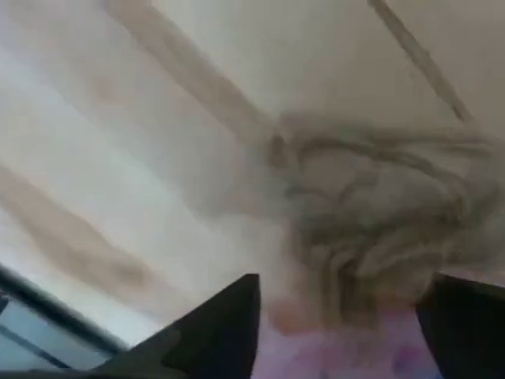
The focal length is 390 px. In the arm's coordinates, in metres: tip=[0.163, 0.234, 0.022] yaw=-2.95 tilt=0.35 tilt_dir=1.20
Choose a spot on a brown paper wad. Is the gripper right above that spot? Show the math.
Brown paper wad: pixel (384, 230)
Spot straight below the gripper: (347, 231)
Error right in the picture ≈ 0.012 m
Error up in the picture ≈ 0.002 m
Picture right, in the arm's axes = (cos(yaw), sin(yaw)) = (cos(-2.95), sin(-2.95)) = (-0.982, -0.190)
Picture up, in the arm's axes = (-sin(yaw), cos(yaw)) = (0.190, -0.982)
Move = error right · picture right + error up · picture up = 0.012 · (-0.982, -0.190) + 0.002 · (0.190, -0.982) = (-0.011, -0.004) m
New position = tip + move = (0.163, 0.234) + (-0.011, -0.004) = (0.152, 0.230) m
Distance to move = √((-0.011)² + (-0.004)²) = 0.012 m
Lined up (within 0.02 m)? 0.012 < 0.02, so yes
